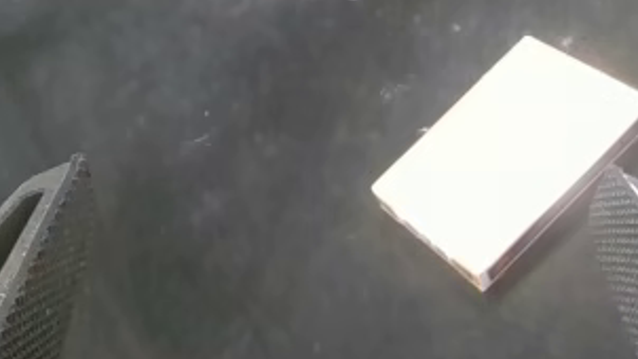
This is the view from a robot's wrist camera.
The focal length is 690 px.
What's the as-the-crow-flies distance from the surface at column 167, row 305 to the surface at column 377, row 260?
4.1 inches.

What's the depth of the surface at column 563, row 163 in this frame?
10.5 inches.

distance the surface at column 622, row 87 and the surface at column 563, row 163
1.5 inches.

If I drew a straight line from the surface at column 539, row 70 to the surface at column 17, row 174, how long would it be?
11.8 inches.

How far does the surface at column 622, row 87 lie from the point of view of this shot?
10.8 inches.

